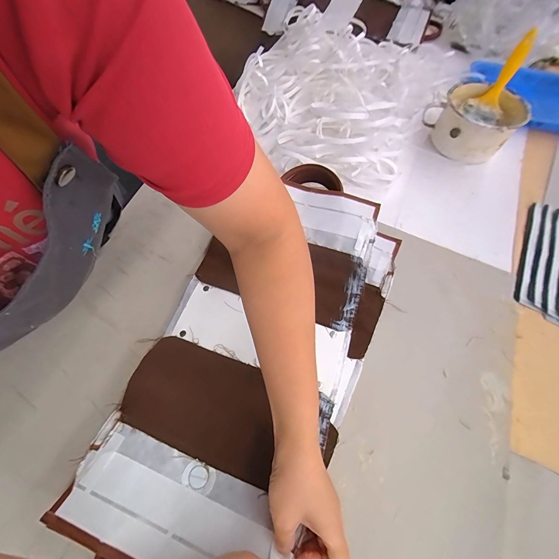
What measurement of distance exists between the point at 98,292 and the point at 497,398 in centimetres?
58.3

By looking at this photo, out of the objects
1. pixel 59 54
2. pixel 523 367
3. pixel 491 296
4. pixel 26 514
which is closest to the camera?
pixel 59 54

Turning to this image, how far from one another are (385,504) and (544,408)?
24.5 centimetres

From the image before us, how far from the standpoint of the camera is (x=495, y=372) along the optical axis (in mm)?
383

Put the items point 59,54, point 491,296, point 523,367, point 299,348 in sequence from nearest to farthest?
1. point 59,54
2. point 299,348
3. point 523,367
4. point 491,296

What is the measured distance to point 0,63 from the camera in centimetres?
11.7

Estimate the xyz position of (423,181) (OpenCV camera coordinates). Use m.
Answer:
(0.302, -0.205, 0.580)

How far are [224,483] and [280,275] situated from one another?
0.24 meters

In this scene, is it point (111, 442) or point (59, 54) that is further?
point (111, 442)

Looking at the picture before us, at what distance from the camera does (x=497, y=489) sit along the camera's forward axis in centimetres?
32.2

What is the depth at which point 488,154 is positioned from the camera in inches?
21.25

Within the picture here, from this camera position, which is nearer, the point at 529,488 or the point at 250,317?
the point at 250,317

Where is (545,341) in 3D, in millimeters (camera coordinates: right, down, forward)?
(386, 90, 402)

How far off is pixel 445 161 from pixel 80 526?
787mm

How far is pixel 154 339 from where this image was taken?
0.40 metres

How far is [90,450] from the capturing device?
30.5 cm

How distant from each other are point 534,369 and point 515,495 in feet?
0.53

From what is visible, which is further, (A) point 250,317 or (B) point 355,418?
(B) point 355,418

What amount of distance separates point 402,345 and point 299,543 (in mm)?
269

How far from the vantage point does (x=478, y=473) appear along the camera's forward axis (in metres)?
0.33

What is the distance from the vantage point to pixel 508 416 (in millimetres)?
358

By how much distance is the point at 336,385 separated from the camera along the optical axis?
36.6 centimetres

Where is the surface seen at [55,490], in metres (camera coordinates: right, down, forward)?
(-0.259, 0.245, 0.321)
